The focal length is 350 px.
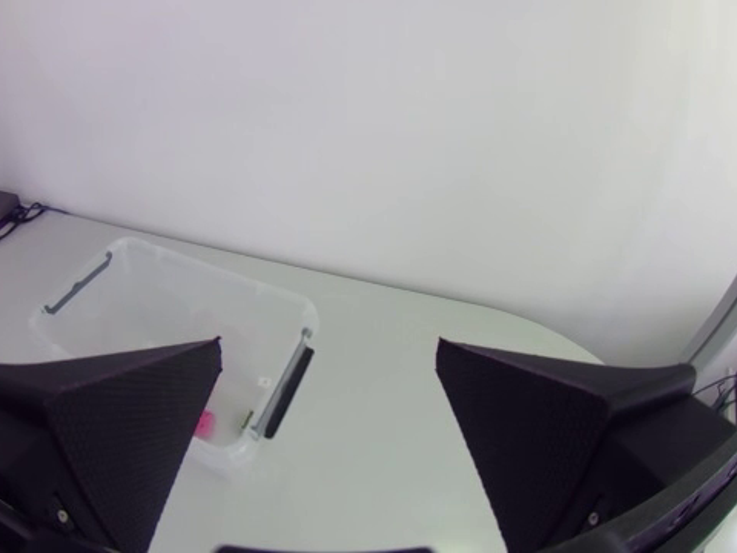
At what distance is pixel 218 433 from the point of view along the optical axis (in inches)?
15.10

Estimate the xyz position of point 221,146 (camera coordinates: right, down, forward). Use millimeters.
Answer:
(-253, -226, 541)

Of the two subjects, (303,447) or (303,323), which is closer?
(303,323)

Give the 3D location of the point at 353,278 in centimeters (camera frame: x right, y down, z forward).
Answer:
(-2.9, 0.5, 69.1)

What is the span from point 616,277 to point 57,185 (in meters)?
1.359

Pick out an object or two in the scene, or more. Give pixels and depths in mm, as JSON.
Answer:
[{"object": "container", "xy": [163, 277], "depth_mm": 377}]

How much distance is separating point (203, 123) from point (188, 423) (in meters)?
0.582

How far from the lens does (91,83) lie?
0.452m

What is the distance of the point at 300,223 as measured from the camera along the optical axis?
627mm

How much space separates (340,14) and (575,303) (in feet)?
2.365

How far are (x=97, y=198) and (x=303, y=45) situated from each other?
0.600 m

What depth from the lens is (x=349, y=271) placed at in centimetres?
68.4

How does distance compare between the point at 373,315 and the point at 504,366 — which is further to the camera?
the point at 373,315

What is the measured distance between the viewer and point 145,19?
0.385m

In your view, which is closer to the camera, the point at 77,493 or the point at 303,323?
the point at 77,493

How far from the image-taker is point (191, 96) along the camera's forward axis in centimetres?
48.3

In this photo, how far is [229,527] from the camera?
0.294 m

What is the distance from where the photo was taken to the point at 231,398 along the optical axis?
428mm
